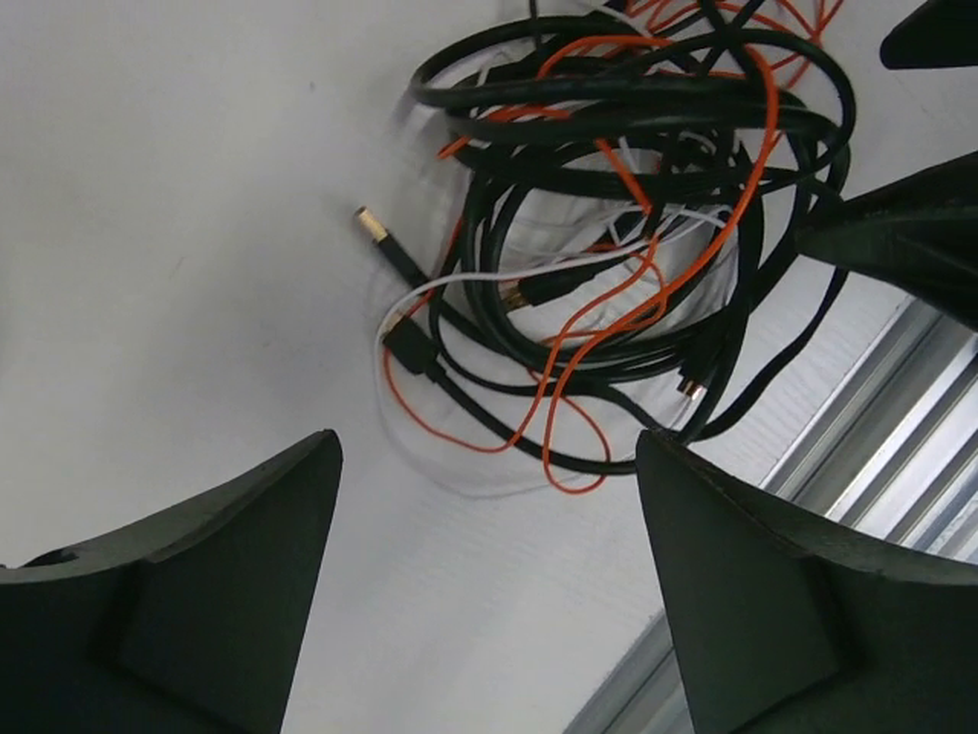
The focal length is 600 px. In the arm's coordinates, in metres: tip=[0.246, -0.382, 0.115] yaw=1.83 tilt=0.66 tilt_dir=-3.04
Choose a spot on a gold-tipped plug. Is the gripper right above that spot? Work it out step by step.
Gold-tipped plug: pixel (372, 225)
Spot straight below the gripper: (460, 364)
Error right in the picture ≈ -0.032 m
Error up in the picture ≈ 0.055 m
Picture right, in the arm's axes = (cos(yaw), sin(yaw)) = (cos(1.83), sin(1.83)) = (-0.256, 0.967)
Picture up, in the arm's axes = (-sin(yaw), cos(yaw)) = (-0.967, -0.256)
Move = error right × picture right + error up × picture up = -0.032 × (-0.256, 0.967) + 0.055 × (-0.967, -0.256) = (-0.045, -0.045) m
Goal = tip + move = (0.246, -0.382) + (-0.045, -0.045) = (0.201, -0.427) m
Length of the move = √((-0.045)² + (-0.045)²) = 0.064 m
Lined up (within 0.02 m)? 0.064 ≥ 0.02, so no
